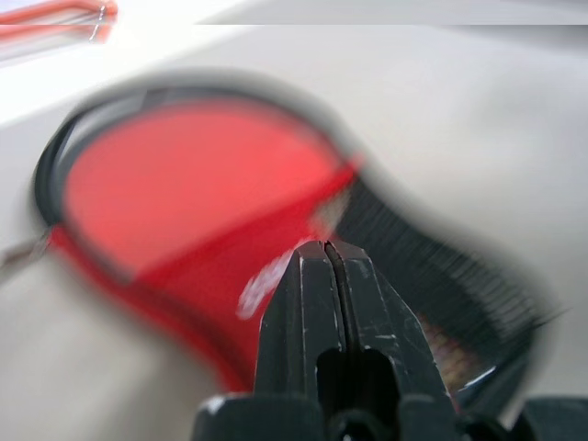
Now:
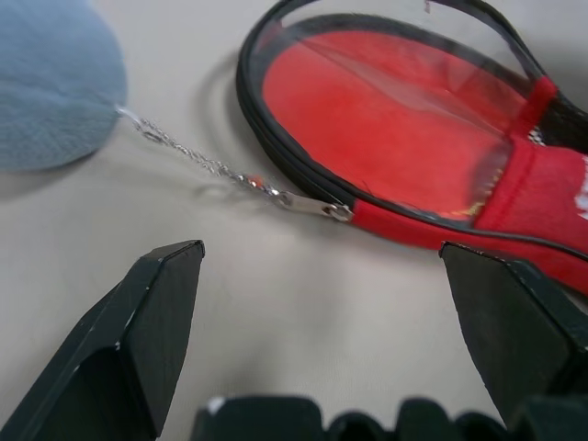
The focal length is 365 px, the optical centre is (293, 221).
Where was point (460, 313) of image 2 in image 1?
on the gripper
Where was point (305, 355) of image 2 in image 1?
out of view
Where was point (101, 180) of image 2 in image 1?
out of view
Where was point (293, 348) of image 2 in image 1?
out of view
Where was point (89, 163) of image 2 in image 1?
out of view
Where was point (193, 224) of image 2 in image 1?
out of view
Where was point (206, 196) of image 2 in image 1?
out of view
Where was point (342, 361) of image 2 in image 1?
out of view
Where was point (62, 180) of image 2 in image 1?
out of view
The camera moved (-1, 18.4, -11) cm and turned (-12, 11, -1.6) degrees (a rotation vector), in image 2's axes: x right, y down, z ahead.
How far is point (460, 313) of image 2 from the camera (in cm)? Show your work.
Same point in image 1: it moves with the camera, so can't triangulate
Depth ~ 9.5 cm
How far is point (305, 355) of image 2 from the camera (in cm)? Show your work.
Same point in image 1: out of view, so can't triangulate
Depth ~ 13.9 cm
